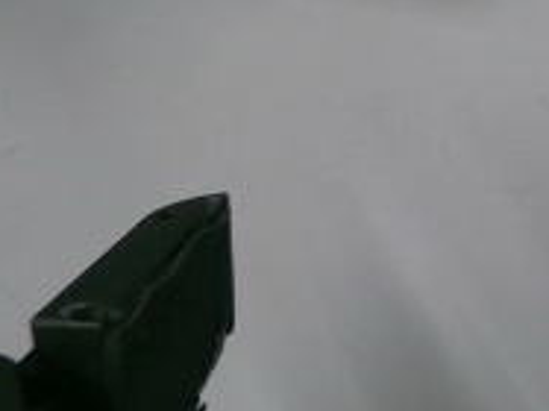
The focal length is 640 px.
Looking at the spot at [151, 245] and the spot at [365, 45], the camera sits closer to the spot at [151, 245].
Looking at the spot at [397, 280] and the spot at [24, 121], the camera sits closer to the spot at [397, 280].
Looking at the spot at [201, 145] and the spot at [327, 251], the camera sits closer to the spot at [327, 251].
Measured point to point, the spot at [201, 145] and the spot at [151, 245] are 134 mm apart.
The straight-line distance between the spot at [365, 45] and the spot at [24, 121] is 121 mm.
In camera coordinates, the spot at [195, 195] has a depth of 202 mm.
